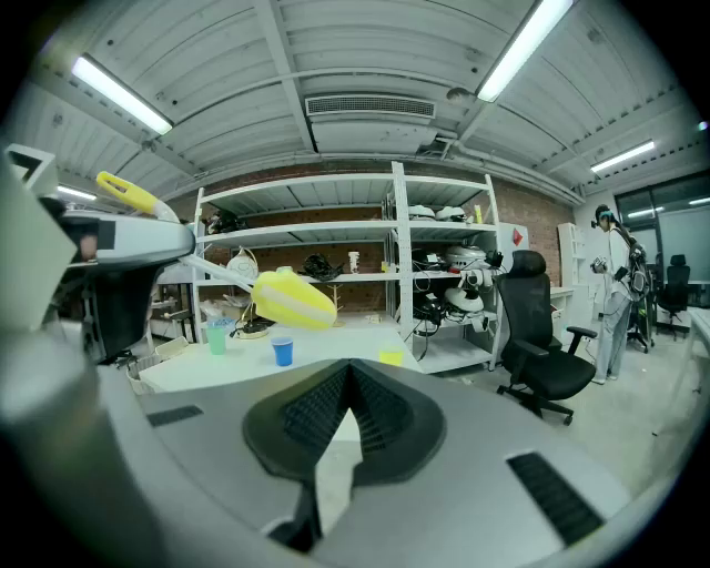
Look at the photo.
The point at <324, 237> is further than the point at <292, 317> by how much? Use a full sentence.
The point at <324, 237> is farther from the camera than the point at <292, 317> by 1.67 m.
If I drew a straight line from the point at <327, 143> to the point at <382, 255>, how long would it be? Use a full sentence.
The point at <382, 255> lies at a distance from the point at <327, 143> of about 1.54 m.
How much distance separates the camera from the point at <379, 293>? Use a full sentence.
Looking through the camera, the point at <379, 293> is about 2.03 m away.
